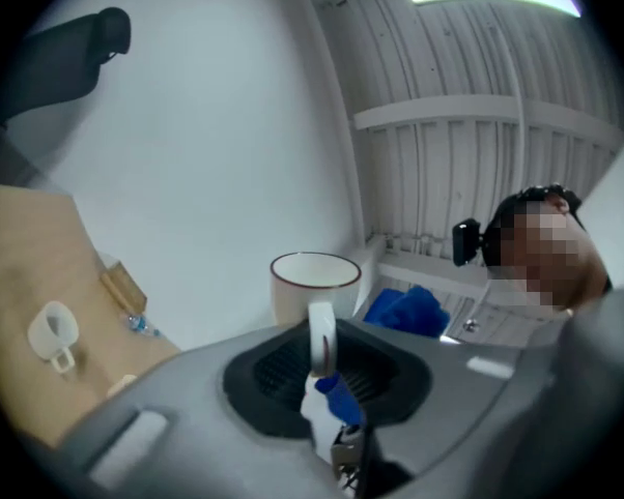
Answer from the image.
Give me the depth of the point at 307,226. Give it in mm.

1175

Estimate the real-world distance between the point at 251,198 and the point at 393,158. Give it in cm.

141.1

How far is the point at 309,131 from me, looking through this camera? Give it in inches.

38.5

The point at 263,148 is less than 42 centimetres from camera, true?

No

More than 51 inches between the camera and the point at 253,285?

No

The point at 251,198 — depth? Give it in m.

0.823

